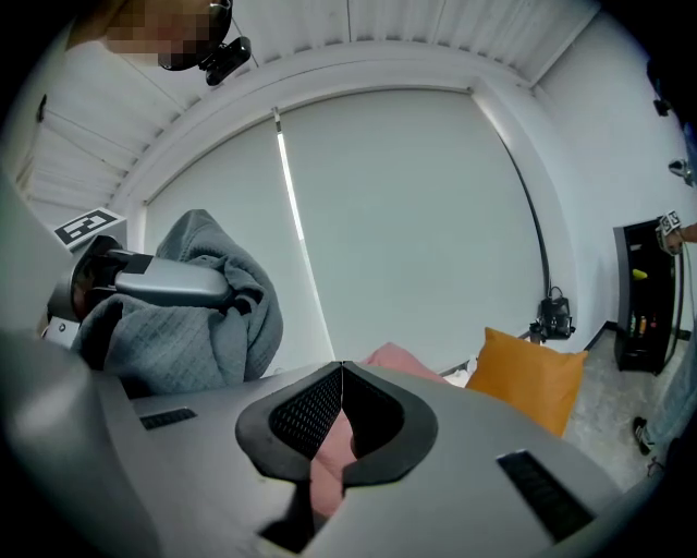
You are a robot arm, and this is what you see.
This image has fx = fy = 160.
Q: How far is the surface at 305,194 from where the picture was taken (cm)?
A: Approximately 87.7 cm.
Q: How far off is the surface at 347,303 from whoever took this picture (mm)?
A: That's 871 mm.
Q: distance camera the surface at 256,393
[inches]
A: I'd estimate 2.5 in.
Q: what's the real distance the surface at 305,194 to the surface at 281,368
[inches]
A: Looks like 43.1 in.
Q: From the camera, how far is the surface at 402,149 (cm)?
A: The camera is 83.9 cm from the surface at 402,149.
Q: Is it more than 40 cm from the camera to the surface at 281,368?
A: Yes
